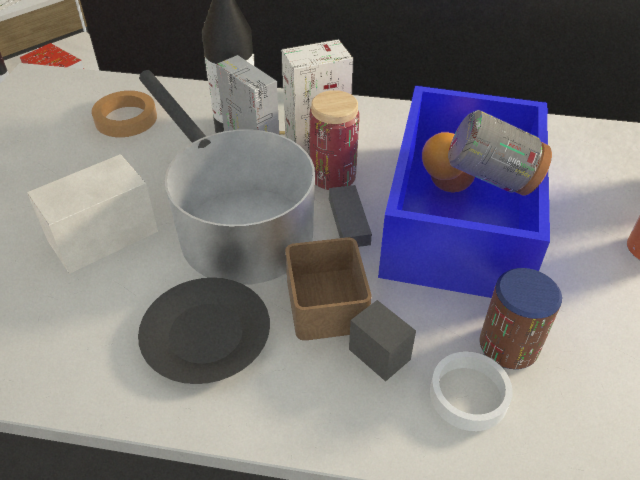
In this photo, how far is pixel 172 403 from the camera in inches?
29.46

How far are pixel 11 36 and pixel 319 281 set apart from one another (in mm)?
2724

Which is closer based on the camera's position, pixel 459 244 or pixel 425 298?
pixel 459 244

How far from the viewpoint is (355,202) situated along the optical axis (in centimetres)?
95.7

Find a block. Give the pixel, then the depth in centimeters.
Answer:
[350, 214], 93.9 centimeters

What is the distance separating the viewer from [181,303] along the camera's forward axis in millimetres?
840

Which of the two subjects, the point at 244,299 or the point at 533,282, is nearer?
the point at 533,282

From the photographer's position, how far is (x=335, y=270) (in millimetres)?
888

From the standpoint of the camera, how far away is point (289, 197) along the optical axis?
986 millimetres

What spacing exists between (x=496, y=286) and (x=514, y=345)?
7.4 centimetres

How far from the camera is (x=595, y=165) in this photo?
3.465 feet

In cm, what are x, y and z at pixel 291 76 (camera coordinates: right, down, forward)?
(-4.2, -24.2, 95.1)

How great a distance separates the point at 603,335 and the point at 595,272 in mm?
109

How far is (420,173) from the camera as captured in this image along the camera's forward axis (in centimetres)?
103.5

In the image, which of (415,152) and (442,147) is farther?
(415,152)

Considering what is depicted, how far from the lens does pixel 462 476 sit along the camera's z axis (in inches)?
27.12

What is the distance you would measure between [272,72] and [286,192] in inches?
25.63

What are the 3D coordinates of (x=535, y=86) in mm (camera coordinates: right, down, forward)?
(488, -348, 1454)

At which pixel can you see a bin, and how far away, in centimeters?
[325, 284], 87.1 centimeters
